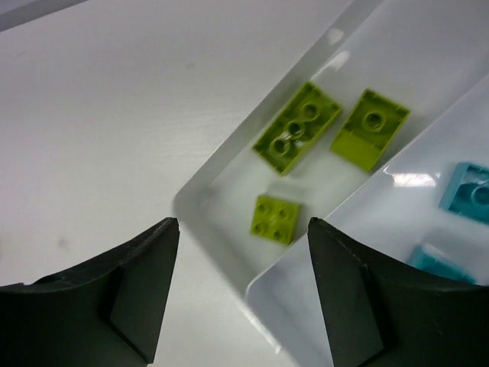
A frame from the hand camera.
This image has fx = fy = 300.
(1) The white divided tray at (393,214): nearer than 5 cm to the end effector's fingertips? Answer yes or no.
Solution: no
